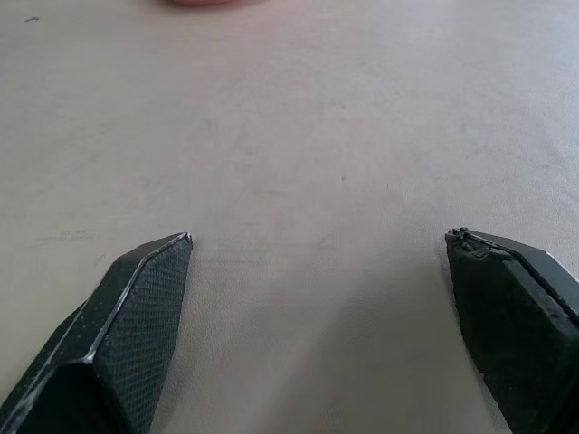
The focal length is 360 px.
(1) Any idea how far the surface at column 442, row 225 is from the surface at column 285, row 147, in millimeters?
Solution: 59 mm
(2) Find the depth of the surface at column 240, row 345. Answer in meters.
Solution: 0.091 m
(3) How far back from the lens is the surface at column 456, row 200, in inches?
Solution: 4.5 in
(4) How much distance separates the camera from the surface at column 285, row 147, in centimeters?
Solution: 12.9 cm
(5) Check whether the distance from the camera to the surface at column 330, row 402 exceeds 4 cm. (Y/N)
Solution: Y
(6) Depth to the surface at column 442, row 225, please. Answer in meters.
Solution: 0.108 m
